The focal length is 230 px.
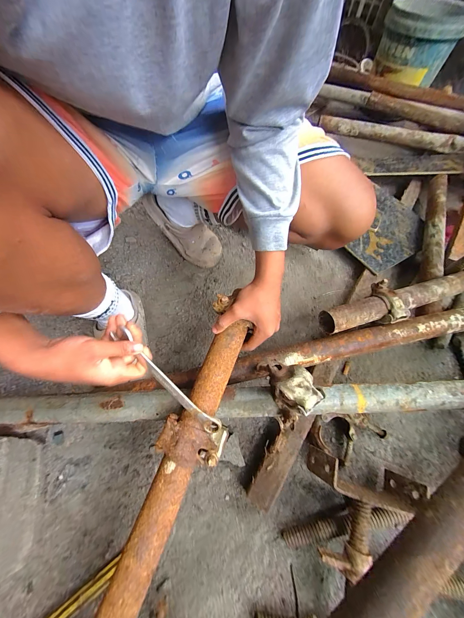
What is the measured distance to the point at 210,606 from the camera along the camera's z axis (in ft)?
1.213

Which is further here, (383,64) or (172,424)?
(383,64)

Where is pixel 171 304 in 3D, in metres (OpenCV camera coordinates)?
(-0.161, -0.011, 0.612)

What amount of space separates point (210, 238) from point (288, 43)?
0.489 m

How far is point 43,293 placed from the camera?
0.243m

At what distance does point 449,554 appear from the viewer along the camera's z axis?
0.259 meters

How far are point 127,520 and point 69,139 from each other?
57.4 cm

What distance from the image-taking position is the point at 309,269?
27.12 inches

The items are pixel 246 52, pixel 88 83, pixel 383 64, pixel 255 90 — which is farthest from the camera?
pixel 383 64

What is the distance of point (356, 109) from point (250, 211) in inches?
48.71

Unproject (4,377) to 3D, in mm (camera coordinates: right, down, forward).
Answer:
(-507, 152, 515)

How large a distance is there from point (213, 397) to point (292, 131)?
377 mm

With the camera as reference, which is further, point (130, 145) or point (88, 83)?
point (130, 145)

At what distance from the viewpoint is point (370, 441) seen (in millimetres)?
489

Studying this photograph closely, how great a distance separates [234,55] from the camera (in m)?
0.201

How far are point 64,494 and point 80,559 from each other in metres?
0.103

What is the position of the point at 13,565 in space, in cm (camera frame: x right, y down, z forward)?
(-33.1, 39.0, 35.1)

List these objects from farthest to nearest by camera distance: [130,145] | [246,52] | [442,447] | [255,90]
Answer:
[442,447], [130,145], [255,90], [246,52]

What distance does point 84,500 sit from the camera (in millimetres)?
420

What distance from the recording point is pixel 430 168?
76.5cm

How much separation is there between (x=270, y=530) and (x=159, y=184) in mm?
658

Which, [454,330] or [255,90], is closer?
[255,90]

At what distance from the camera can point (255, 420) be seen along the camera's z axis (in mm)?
496
